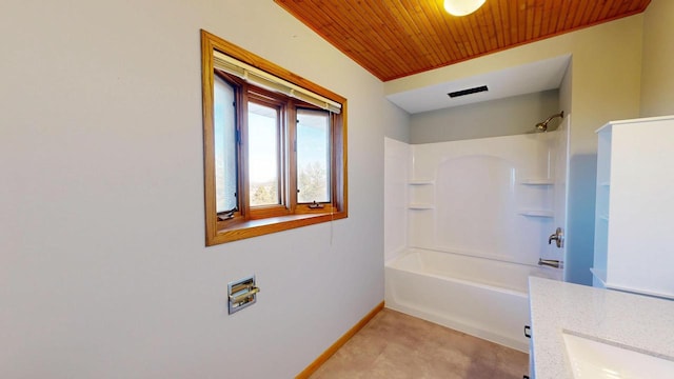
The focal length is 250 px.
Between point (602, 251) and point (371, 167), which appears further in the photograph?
point (371, 167)

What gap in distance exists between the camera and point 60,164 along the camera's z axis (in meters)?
0.81

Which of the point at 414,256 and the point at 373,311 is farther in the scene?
the point at 414,256

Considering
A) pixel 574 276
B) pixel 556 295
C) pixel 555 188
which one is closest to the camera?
pixel 556 295

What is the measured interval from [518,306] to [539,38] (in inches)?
86.2

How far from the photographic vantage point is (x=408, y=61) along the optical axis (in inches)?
92.2

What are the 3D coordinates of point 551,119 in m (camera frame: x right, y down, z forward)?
(2.19, -0.72, 2.52)

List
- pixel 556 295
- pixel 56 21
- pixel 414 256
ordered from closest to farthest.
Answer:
pixel 56 21, pixel 556 295, pixel 414 256

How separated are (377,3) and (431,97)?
4.88ft

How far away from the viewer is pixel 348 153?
2.20 meters

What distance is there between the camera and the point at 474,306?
89.0 inches

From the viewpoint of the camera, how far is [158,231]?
104 centimetres

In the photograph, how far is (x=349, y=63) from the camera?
2.22m

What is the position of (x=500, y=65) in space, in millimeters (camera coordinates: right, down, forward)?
(1423, -1075, 2143)

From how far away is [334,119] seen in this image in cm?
220

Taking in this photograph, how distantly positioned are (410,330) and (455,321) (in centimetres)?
44

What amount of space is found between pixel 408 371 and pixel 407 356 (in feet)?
0.53

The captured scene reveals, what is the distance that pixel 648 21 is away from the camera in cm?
158

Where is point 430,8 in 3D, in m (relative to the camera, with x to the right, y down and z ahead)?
(0.62, -1.20, 1.64)

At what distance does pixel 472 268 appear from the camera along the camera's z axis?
3.02 metres

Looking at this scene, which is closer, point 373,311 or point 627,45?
point 627,45

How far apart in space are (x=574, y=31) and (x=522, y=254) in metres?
2.16

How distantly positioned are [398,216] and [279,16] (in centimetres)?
245
